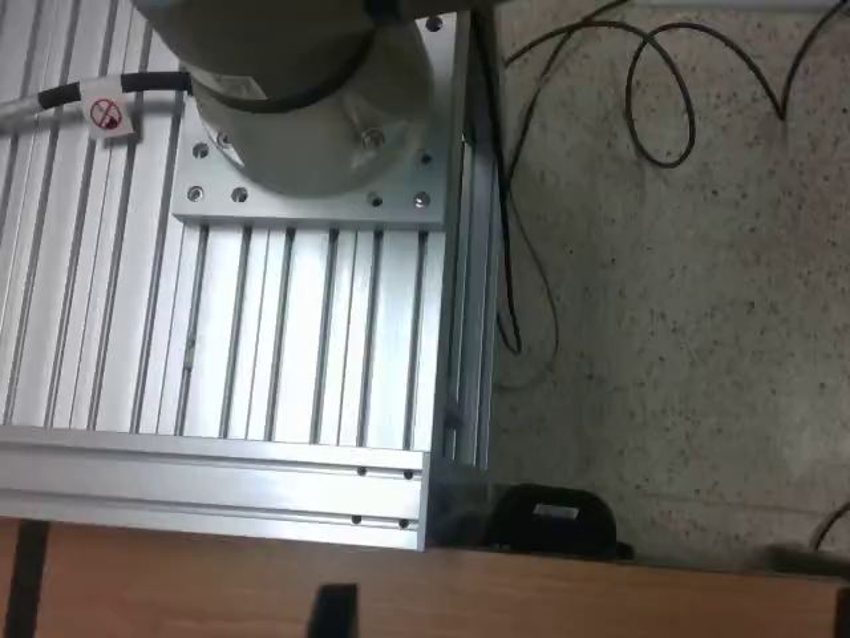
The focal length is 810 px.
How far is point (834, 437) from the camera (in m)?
1.223
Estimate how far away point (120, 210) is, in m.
0.567
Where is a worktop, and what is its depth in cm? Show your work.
Pixel: (201, 590)
Edge pixels: (44, 581), (820, 581)
Size in the image = 820 - 44 = 776 px
Actual size: about 52.5 cm
Depth = focal length * actual size / size in the image = 810 * 52.5 / 776 = 54.8 cm
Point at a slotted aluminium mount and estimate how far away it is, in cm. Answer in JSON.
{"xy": [227, 346], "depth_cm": 53.9}
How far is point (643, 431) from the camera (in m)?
1.262
